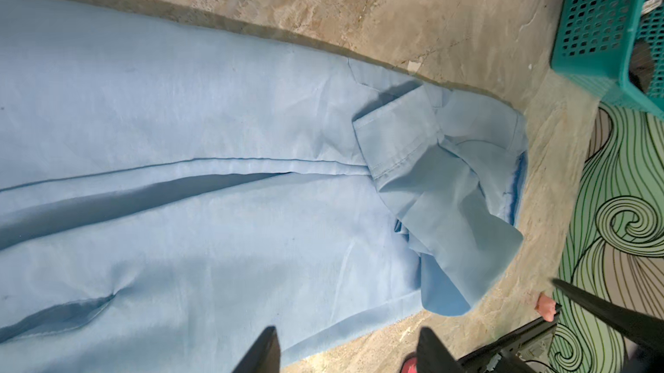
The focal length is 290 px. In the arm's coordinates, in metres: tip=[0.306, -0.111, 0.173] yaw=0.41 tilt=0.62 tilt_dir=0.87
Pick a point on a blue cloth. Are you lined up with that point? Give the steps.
Blue cloth: pixel (181, 178)
Going straight down, the gripper lands at: (237, 211)
Error right in the image ≈ -0.033 m
Error up in the image ≈ 0.025 m
Image right, in the arm's axes = (cos(yaw), sin(yaw)) = (cos(0.41), sin(0.41)) = (0.917, 0.399)
Image up, in the arm's axes = (-sin(yaw), cos(yaw)) = (-0.399, 0.917)
Move = error right · image right + error up · image up = -0.033 · (0.917, 0.399) + 0.025 · (-0.399, 0.917) = (-0.040, 0.010) m
Target = tip + move = (0.306, -0.111) + (-0.040, 0.010) = (0.266, -0.101) m
Length of the move = √((-0.040)² + 0.010²) = 0.041 m
Lined up (within 0.02 m)? 0.041 ≥ 0.02, so no
